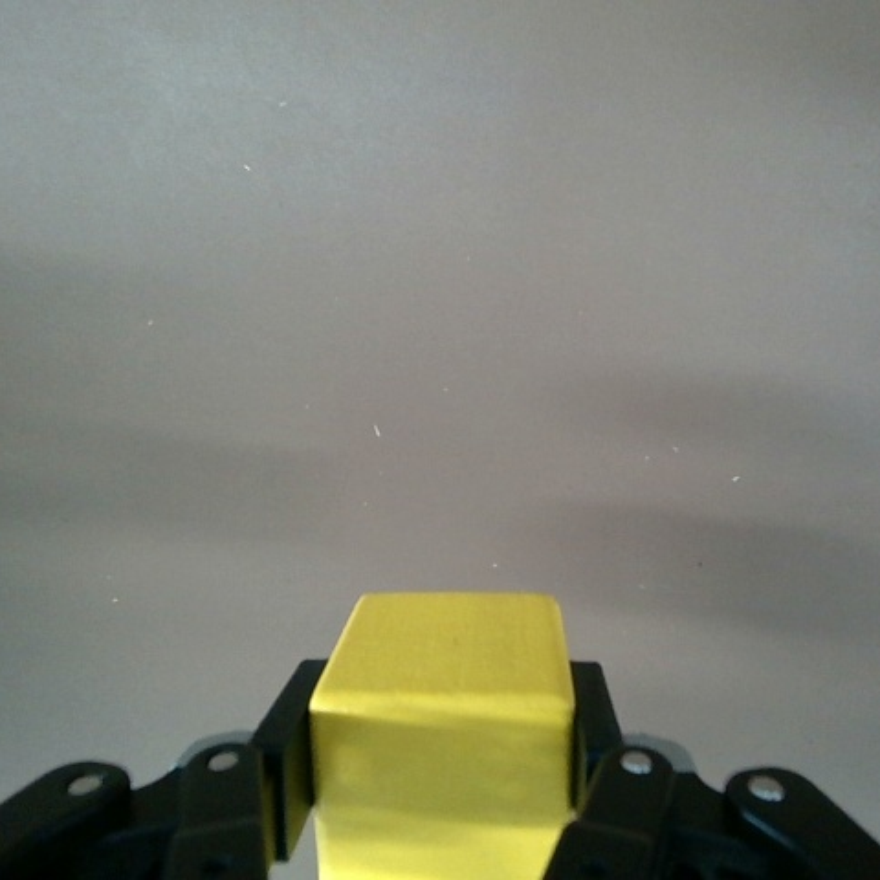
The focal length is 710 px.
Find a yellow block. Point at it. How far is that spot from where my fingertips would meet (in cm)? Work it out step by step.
Where the fingertips would meet: at (454, 701), depth: about 16.4 cm
Yellow block: at (442, 706), depth: about 13.2 cm
Ahead = object depth - fingertip depth = 13.2 - 16.4 = -3.2 cm
Right of the fingertips: about 0.0 cm
Down from the fingertips: about -1.1 cm
Distance = sqrt(ahead^2 + right^2 + down^2) = sqrt((-3.2)^2 + 0.0^2 + (-1.1)^2) = 3.4 cm
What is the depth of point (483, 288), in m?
0.35
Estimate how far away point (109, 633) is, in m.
0.43
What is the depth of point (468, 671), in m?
0.14
